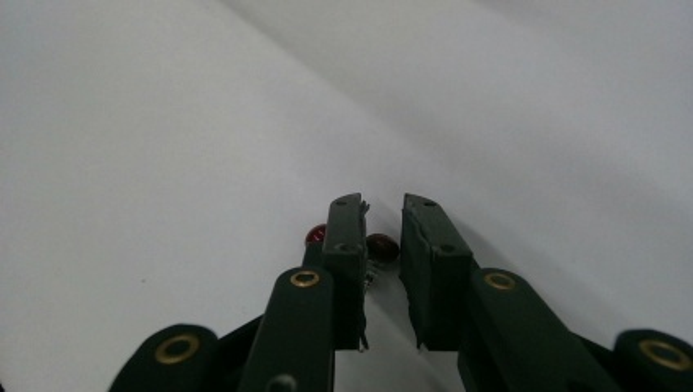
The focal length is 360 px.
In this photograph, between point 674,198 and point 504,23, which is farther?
point 504,23

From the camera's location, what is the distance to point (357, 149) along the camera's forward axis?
133 millimetres

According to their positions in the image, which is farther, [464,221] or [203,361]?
[464,221]

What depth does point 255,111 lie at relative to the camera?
0.14m

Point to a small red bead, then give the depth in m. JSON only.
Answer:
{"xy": [380, 245], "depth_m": 0.095}

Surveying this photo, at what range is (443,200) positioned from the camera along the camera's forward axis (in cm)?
12.2

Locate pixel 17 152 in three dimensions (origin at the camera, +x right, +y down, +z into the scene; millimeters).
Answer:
(-141, -18, 151)

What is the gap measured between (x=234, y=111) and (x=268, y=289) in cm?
7.4

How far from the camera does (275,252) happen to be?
0.12 m

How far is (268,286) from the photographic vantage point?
0.391 ft

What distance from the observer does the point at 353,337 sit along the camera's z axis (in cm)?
7.4

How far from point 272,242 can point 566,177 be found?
10.3 cm

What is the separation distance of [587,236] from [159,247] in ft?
0.48

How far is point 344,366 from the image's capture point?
0.11 m

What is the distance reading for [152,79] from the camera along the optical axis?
0.16 metres

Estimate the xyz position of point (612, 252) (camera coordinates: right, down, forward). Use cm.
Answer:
(8.4, 1.8, 11.1)

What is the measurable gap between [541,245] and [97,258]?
0.511 feet

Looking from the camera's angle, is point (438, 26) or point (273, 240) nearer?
point (273, 240)
